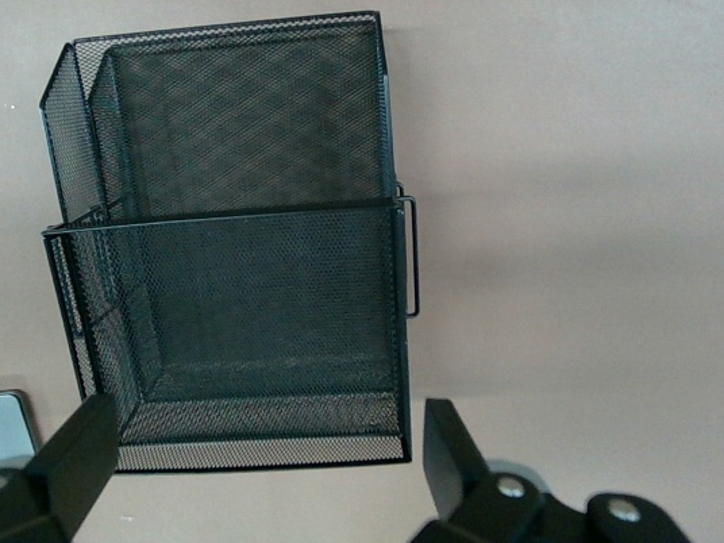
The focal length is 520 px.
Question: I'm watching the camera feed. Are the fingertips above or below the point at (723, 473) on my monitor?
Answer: above

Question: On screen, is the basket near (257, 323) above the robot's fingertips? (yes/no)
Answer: yes

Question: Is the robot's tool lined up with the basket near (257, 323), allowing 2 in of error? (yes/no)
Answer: no

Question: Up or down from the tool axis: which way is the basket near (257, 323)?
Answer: down

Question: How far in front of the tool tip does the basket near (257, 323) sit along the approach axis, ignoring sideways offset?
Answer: 35.7 cm

